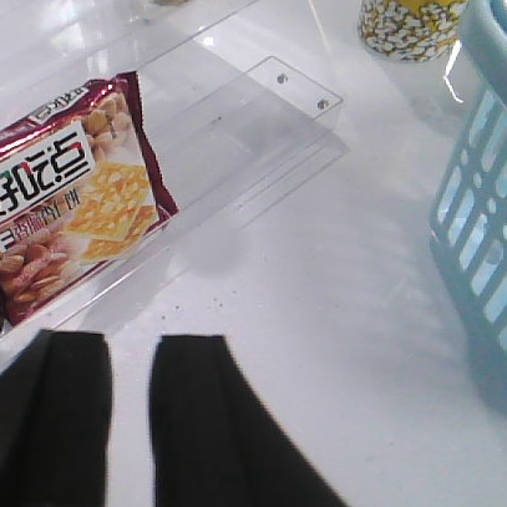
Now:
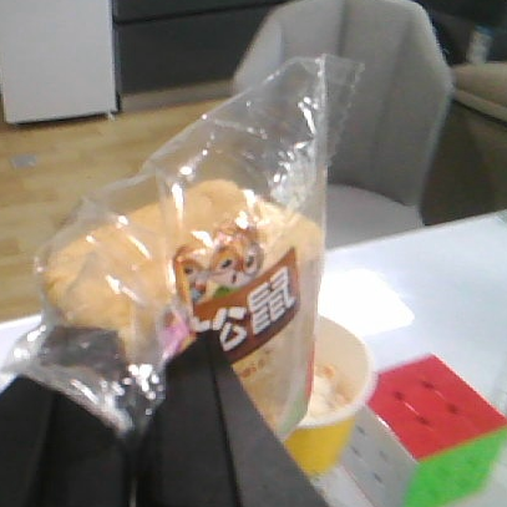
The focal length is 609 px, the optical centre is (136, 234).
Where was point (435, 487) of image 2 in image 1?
out of view
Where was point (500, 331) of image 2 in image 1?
out of view
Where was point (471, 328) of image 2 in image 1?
out of view
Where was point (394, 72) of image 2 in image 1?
out of view
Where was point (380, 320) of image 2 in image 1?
out of view
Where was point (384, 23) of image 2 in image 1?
out of view
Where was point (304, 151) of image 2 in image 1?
out of view
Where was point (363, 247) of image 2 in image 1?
out of view
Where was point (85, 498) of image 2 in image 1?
on the gripper
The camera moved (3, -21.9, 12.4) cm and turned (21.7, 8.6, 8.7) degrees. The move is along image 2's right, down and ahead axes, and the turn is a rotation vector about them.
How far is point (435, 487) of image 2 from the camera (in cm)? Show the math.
In image 1: out of view, so can't triangulate
Depth ≈ 48.2 cm
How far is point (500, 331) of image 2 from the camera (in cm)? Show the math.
In image 1: out of view, so can't triangulate
Depth ≈ 68.2 cm
